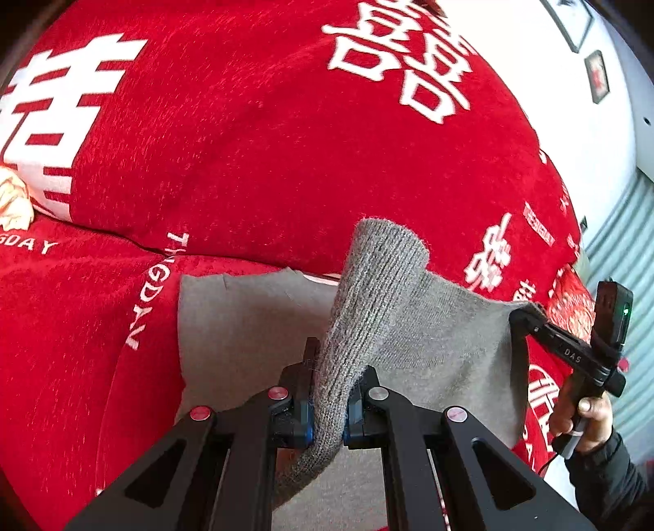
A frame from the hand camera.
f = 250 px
From the viewpoint of this photo, the red sofa cover at (266, 143) is 10.1 in away.
From the viewpoint of this photo, the point at (265, 115) is 9.5 in away.
From the viewpoint of this photo, the small grey knitted garment at (254, 327) is 10.3 in away.
From the viewpoint of this photo, the point at (434, 82) is 10.6 in away.
From the viewpoint of this photo, the point at (323, 219) is 12.7 in away.
From the viewpoint of this photo, the point at (480, 194) is 15.2 in away.
